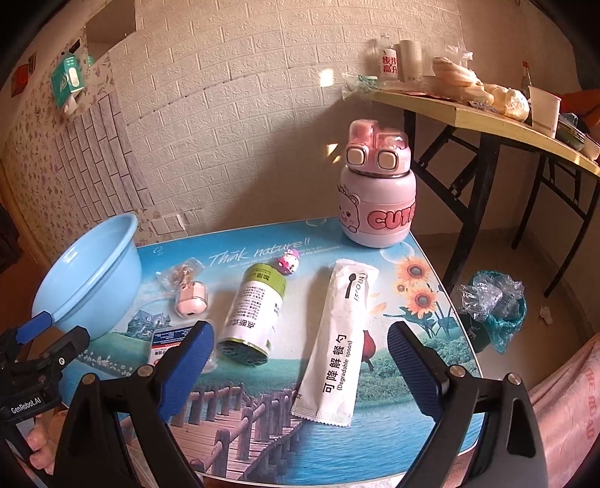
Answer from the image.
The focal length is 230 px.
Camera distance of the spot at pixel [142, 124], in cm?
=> about 63.3 centimeters
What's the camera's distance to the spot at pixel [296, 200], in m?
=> about 0.906 meters
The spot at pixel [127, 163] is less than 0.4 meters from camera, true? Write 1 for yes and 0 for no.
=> 0
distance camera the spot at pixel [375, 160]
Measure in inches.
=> about 8.9 inches
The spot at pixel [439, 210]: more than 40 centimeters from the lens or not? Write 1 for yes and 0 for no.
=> 1
